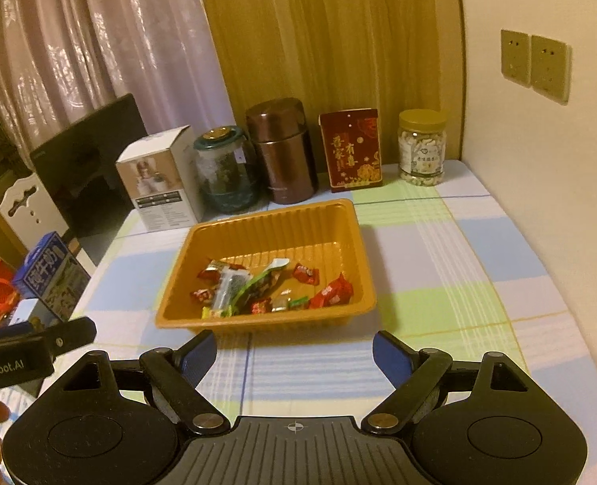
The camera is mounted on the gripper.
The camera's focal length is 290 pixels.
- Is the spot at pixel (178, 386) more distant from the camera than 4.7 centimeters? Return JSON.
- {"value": true}
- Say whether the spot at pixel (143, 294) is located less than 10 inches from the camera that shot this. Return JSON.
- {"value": false}
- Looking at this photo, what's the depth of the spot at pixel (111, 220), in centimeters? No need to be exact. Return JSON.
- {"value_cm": 82}
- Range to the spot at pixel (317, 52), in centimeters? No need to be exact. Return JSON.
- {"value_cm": 49}
